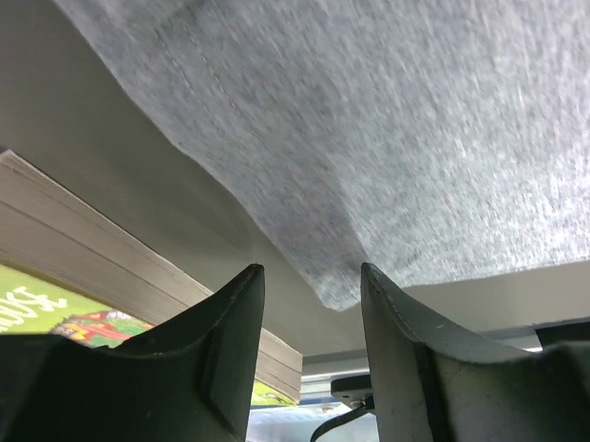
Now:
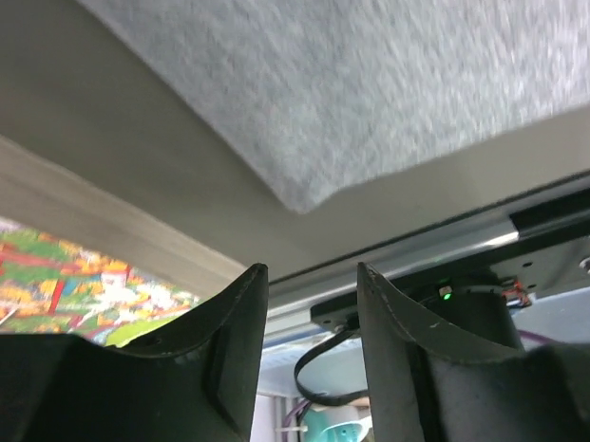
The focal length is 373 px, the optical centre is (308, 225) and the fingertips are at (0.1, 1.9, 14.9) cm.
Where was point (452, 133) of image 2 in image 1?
[491, 264]
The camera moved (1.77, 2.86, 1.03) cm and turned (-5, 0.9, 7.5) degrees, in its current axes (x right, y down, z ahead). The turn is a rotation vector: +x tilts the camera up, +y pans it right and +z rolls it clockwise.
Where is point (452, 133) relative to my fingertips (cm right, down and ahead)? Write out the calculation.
Match in image 1: (491, 264)
Lens distortion: small
With the camera's turn undone = (491, 264) rotated by (5, -0.9, -7.5) degrees = (485, 208)
Shift in y = 208 - 133 = 75 px
Pixels from centre = 208 - 225 = -17 px
Depth = (focal length * move down - pixels from centre * move ahead) / shift = (373 * 2.86 - (-17) * 1.03) / 75 = (1066.78 - (-17.51)) / 75 = 1084.29 / 75 = 14.5 cm
Right of the camera = (x - centre x) * depth / focal length = (452 - 308) * 14.5 / 373 = 5.6 cm
Down from the camera = (y - centre y) * depth / focal length = (133 - 225) * 14.5 / 373 = -3.6 cm
Offset = (right, down, depth) - fingertips = (5.6, -3.6, 14.5) - (0.1, 1.9, 14.9) = (5.5, -5.5, -0.4) cm
Between the fingers? no
